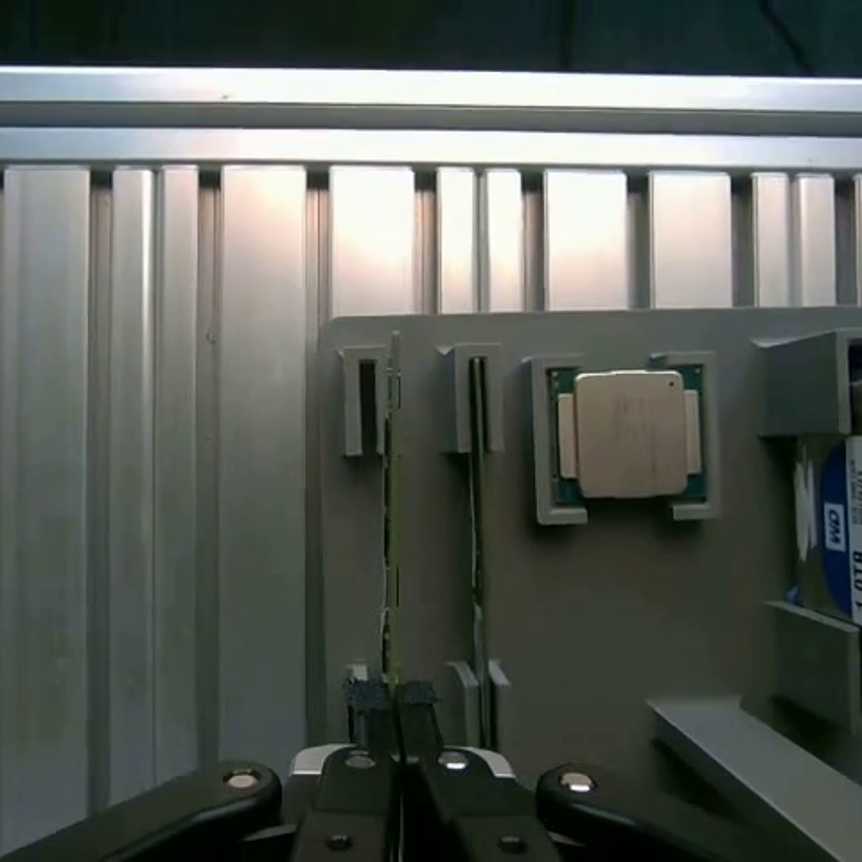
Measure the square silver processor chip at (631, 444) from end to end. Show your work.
Actual span ≈ 4.3 cm
Endpoints: (628, 370), (634, 496)
Span in pixels = √((634 - 628)² + (496 - 370)²) = 126 px
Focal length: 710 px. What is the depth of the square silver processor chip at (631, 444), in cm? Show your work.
Depth = focal length · actual span / span in pixels = 710 · 4.3 / 126 = 24.2 cm
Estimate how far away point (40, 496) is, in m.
0.255
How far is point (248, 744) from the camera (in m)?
0.253
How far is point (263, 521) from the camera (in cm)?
25.6
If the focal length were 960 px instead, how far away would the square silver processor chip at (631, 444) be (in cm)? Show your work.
Depth = focal length · actual span / span in pixels = 960 · 4.3 / 126 = 32.8 cm
